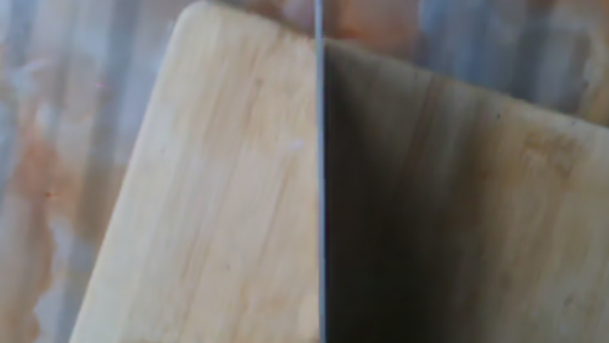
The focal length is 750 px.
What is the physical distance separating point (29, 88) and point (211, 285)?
107 millimetres

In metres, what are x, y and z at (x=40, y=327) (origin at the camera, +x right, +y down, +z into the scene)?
(-0.104, 0.062, 0.301)

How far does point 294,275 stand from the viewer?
278 millimetres

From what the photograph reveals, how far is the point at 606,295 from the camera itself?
0.893 ft

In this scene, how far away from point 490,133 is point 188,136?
112 mm

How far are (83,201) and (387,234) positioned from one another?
0.395ft

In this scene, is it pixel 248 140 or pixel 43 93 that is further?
pixel 43 93

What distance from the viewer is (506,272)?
27.4 centimetres

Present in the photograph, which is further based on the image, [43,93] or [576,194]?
[43,93]

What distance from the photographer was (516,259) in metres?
0.27

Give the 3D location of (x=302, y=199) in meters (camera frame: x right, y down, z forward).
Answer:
(-0.001, 0.010, 0.278)

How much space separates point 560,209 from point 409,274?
0.199 feet

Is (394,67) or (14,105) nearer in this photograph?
(394,67)

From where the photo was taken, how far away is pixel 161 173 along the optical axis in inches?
11.03

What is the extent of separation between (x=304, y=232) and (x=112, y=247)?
0.235 ft

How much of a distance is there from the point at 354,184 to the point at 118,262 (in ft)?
0.30

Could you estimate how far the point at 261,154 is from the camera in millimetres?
278

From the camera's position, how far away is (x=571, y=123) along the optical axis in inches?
10.73

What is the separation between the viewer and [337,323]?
278 millimetres

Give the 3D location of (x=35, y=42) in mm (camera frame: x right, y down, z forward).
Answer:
(-105, -51, 301)

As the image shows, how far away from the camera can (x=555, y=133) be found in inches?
10.74
